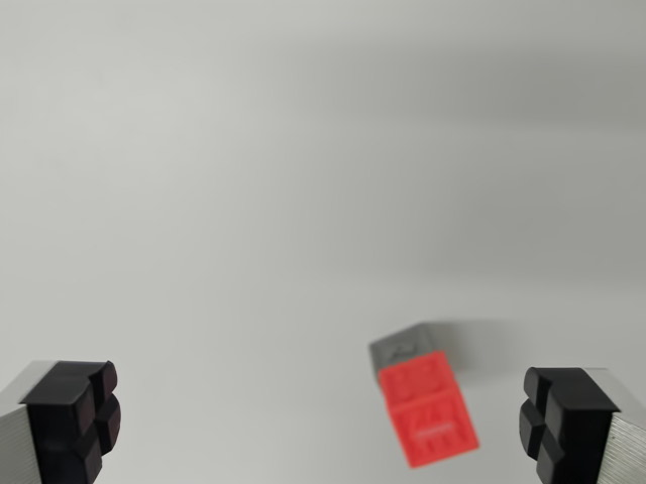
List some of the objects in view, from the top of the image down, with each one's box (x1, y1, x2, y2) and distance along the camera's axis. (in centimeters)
- gray block: [369, 323, 436, 378], 45.0 cm
- red block: [379, 351, 479, 468], 37.0 cm

